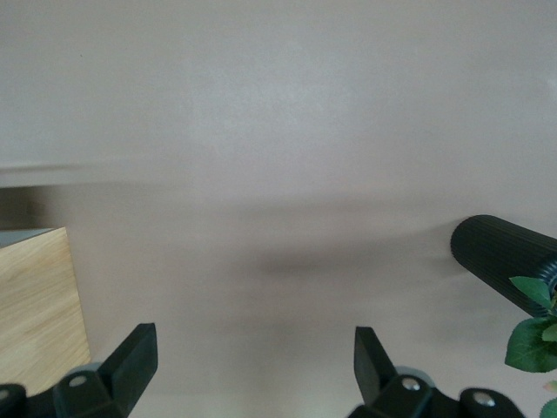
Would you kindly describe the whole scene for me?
The photo shows a mostly empty, pale grey surface with soft shadows across it. A light wood-grained object is partly visible on the left, and a black ribbed cylinder with green leaves beside it is on the right. Two black gripper jaws reach in from the bottom edge.

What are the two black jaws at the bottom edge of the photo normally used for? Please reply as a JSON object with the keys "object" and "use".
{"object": "gripper jaws", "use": "grasping and holding objects"}

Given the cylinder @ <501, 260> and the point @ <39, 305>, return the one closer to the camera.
cylinder

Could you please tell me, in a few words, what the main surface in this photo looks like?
A plain, pale grey, slightly glossy surface

